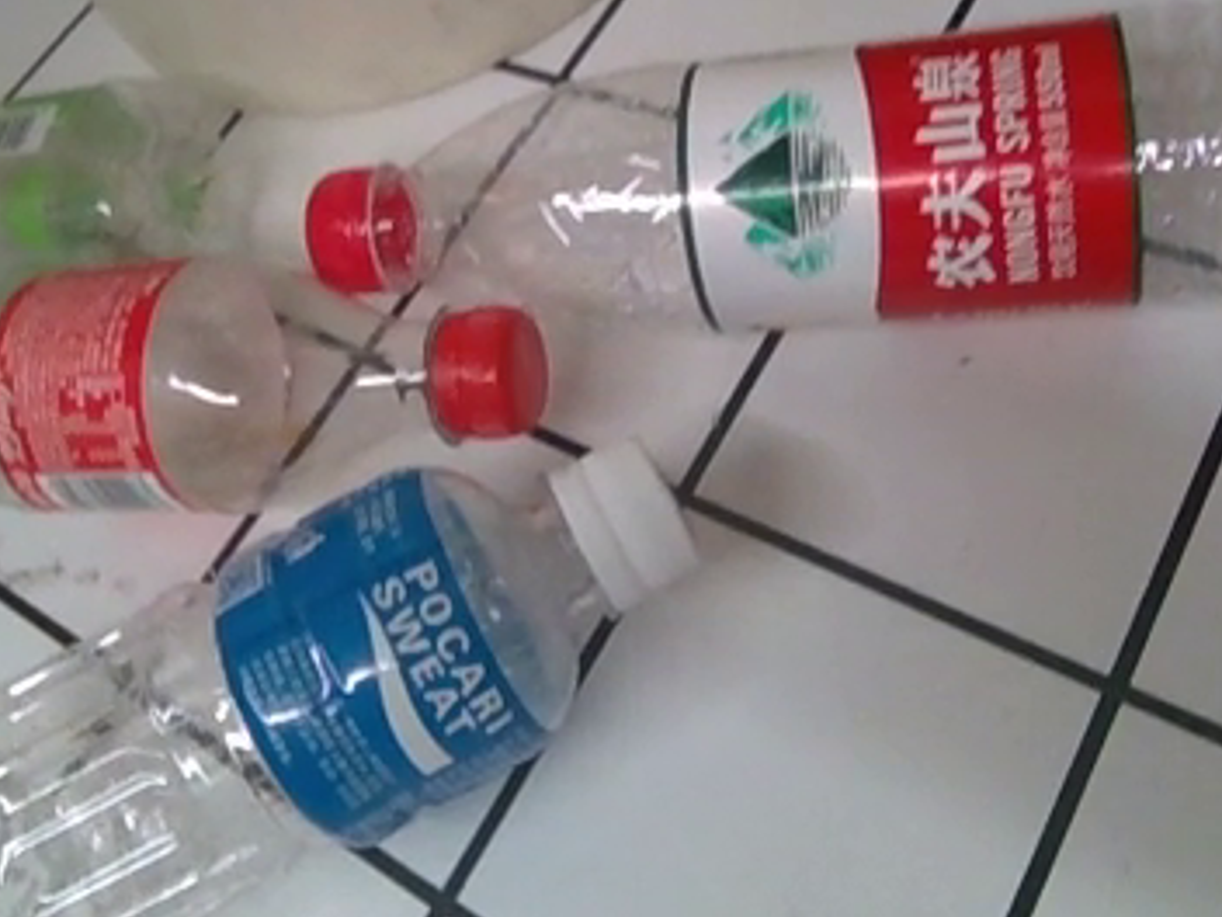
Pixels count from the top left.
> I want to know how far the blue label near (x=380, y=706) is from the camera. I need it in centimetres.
25 cm.
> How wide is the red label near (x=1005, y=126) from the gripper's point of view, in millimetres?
47 mm.
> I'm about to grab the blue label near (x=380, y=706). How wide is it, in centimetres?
5 cm.
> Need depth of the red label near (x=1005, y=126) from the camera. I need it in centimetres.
27 cm.
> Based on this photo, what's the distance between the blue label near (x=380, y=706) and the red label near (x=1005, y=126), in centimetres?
16 cm.
